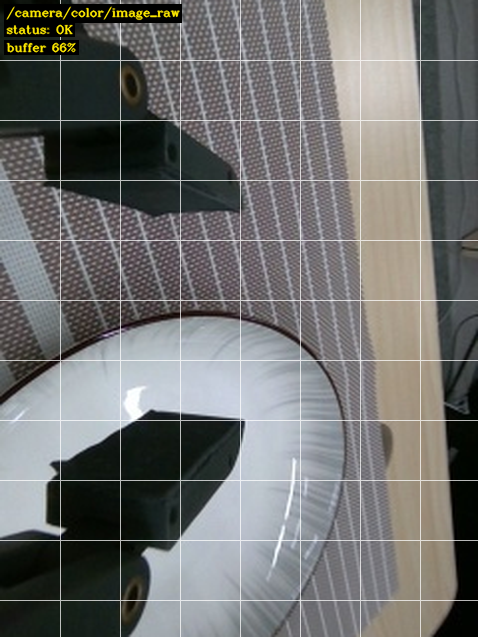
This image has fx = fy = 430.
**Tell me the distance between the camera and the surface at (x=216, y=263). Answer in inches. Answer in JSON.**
{"answer_in": 7.3}

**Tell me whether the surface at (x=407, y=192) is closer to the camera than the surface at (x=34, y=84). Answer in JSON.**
{"answer": false}

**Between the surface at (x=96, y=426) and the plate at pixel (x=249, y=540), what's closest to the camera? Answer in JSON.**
{"answer": "surface at (x=96, y=426)"}

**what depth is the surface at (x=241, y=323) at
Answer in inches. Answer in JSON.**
{"answer_in": 6.3}

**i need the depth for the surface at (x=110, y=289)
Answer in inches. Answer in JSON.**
{"answer_in": 6.4}

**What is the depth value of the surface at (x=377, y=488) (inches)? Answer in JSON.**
{"answer_in": 12.1}

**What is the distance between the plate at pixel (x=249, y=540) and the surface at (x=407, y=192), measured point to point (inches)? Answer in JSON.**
{"answer_in": 8.3}

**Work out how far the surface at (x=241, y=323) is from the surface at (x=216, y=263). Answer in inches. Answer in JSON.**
{"answer_in": 1.5}

